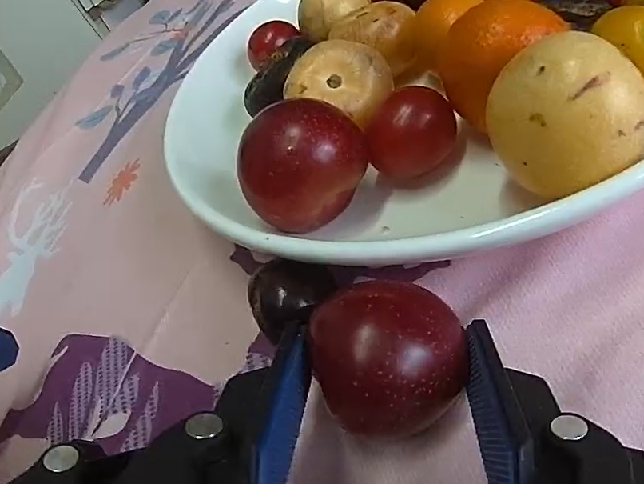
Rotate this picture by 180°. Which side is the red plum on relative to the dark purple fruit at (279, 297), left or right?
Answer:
Left
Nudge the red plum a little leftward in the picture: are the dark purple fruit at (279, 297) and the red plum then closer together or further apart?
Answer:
Closer together
